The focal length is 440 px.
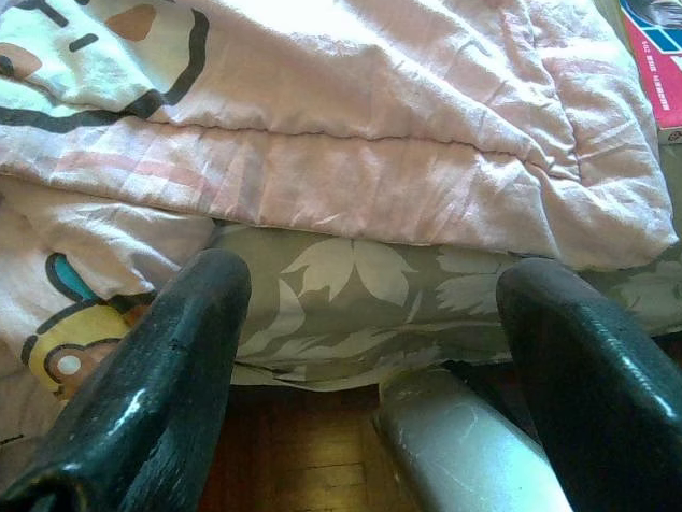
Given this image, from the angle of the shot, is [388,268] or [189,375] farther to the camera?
[388,268]

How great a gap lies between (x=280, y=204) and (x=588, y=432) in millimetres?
193

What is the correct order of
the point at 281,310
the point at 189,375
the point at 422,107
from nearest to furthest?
the point at 189,375 → the point at 422,107 → the point at 281,310

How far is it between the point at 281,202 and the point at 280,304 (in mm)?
63

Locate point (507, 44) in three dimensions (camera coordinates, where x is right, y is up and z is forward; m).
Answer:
(0.093, 0.118, 0.240)

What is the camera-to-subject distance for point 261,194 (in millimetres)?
236

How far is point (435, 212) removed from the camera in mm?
222

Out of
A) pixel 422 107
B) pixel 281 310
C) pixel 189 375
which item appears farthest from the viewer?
pixel 281 310

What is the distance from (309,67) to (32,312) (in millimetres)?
182

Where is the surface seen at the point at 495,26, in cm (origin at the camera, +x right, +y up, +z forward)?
(8.7, 13.0, 24.3)

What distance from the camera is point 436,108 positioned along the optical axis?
0.720 ft

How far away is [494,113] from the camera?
223 millimetres

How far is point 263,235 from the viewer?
0.244 m

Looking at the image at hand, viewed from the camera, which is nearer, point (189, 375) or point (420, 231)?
point (189, 375)

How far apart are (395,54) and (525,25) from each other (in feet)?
0.273

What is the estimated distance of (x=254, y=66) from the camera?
0.759 feet

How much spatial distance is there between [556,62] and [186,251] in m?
0.225

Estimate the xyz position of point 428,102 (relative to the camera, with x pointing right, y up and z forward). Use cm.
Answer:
(4.4, 7.8, 22.0)

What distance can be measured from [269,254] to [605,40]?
0.727ft

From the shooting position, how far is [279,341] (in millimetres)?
290

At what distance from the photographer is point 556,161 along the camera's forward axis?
21.9 centimetres

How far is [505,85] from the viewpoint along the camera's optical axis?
9.05 inches

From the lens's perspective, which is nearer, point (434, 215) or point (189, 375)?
point (189, 375)
